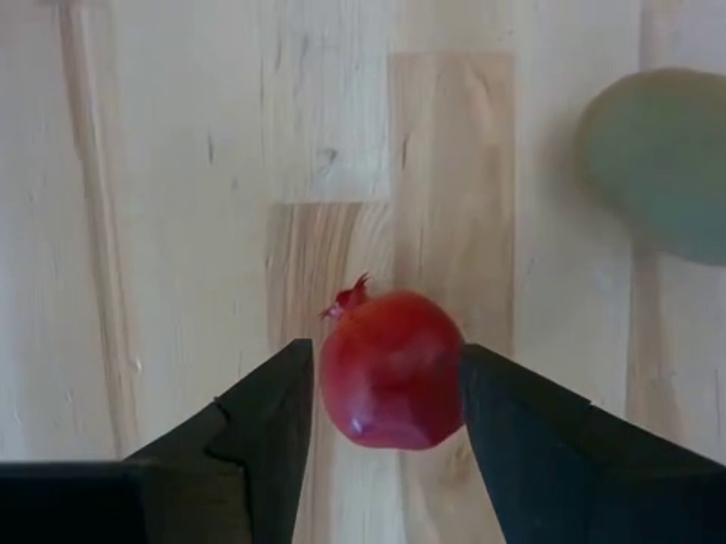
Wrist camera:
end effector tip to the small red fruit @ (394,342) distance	0.024 metres
